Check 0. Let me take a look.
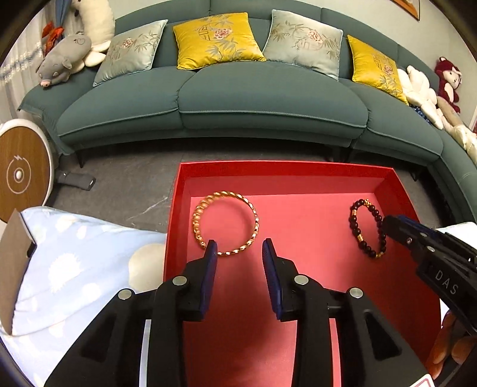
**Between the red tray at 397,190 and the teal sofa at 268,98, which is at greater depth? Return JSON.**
{"estimate": "teal sofa"}

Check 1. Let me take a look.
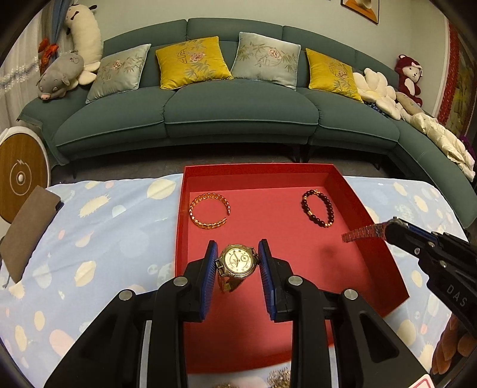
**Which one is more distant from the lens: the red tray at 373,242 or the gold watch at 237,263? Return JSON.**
{"estimate": "red tray"}

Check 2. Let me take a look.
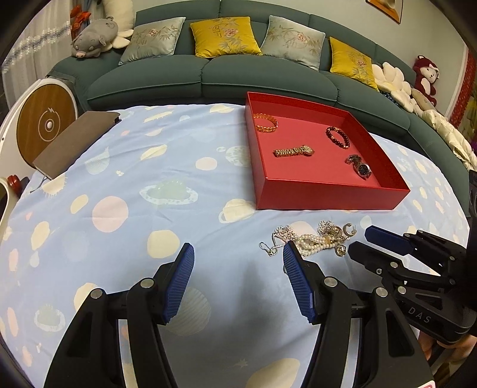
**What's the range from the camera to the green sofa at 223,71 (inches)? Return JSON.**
{"estimate_in": 28.0}

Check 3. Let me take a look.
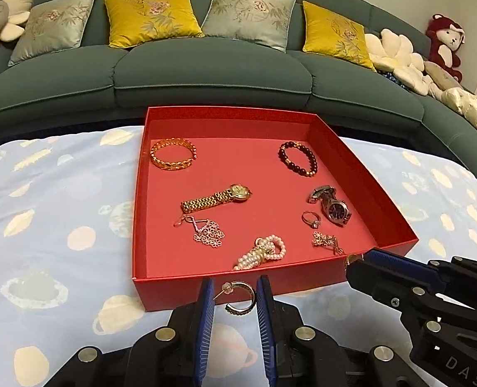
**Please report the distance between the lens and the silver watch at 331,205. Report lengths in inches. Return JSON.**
{"estimate_in": 10.3}

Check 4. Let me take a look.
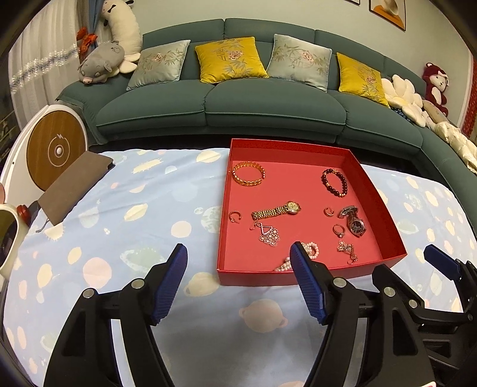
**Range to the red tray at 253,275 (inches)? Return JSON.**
{"estimate_in": 6.4}

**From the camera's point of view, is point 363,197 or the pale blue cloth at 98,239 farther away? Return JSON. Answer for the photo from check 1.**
{"estimate": "point 363,197"}

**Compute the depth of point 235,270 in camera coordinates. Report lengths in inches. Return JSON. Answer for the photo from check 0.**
{"estimate_in": 6.0}

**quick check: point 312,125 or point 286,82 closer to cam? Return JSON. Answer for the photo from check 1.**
{"estimate": "point 312,125"}

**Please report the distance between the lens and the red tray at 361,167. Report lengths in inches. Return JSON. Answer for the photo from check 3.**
{"estimate_in": 10.8}

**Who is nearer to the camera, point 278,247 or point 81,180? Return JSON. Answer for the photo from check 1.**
{"estimate": "point 278,247"}

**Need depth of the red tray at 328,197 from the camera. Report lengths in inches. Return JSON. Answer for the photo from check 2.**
{"estimate_in": 7.5}

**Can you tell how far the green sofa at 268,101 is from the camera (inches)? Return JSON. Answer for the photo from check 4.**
{"estimate_in": 29.7}

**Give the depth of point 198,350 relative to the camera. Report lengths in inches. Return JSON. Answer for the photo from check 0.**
{"estimate_in": 4.3}

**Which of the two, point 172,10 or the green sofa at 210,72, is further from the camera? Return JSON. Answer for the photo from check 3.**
{"estimate": "point 172,10"}

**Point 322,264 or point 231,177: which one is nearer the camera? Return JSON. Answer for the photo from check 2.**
{"estimate": "point 322,264"}

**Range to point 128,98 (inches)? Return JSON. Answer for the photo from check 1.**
{"estimate_in": 27.8}

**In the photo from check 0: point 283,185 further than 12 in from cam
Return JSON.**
{"estimate": false}

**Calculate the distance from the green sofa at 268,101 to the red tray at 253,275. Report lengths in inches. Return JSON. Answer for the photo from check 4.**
{"estimate_in": 31.5}

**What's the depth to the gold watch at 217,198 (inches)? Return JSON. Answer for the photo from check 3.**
{"estimate_in": 10.0}

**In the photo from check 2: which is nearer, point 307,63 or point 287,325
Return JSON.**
{"estimate": "point 287,325"}

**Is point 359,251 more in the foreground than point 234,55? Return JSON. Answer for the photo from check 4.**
{"estimate": true}

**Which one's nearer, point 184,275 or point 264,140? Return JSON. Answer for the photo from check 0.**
{"estimate": "point 184,275"}

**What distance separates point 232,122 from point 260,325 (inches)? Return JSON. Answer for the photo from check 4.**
{"estimate_in": 32.3}

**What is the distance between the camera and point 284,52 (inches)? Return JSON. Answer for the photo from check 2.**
{"estimate_in": 35.1}

